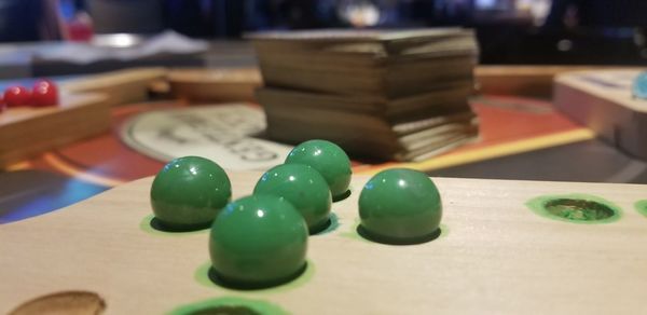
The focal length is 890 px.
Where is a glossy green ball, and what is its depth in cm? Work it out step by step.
Location: (258, 242)
Edges: (210, 255), (306, 228)
Size in the image = √((306 − 210)² + (255 − 228)²) = 100 px
Real size ≈ 1.6 cm
Distance = focal length × real size ÷ size in the image = 890 × 1.6 ÷ 100 = 14.2 cm
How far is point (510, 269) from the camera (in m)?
0.148
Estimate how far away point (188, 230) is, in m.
0.165
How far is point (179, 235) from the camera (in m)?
0.162
